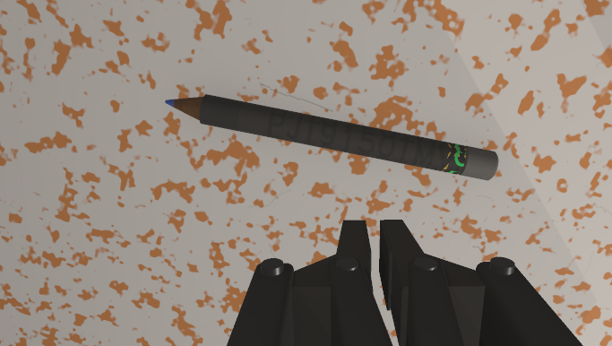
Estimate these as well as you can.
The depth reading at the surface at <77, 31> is 18.1 cm.
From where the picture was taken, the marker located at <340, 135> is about 17.1 cm away.
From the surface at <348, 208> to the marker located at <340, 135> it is 3.9 cm.
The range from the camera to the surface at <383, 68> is 17.4 cm.
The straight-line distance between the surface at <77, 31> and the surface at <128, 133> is 4.5 cm.
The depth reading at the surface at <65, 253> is 21.5 cm.
